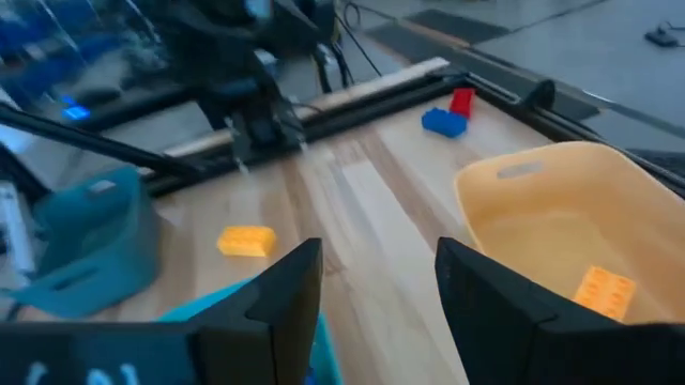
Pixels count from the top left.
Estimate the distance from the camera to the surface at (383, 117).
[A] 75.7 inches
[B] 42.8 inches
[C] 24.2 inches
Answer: C
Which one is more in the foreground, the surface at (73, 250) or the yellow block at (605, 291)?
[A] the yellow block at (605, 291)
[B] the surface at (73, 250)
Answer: A
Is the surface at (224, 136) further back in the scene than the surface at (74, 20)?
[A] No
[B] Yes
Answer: A
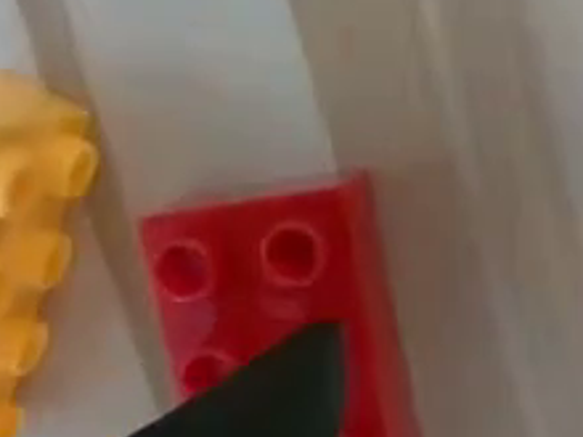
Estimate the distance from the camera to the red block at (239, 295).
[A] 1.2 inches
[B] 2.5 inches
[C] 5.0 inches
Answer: C
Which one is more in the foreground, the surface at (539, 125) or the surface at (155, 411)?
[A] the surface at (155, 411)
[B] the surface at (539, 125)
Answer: B
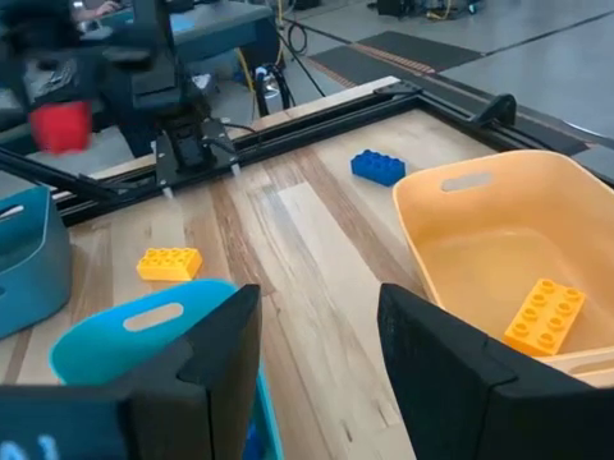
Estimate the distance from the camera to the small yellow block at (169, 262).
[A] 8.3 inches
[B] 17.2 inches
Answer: B
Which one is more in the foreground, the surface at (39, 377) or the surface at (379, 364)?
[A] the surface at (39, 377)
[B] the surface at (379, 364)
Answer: B
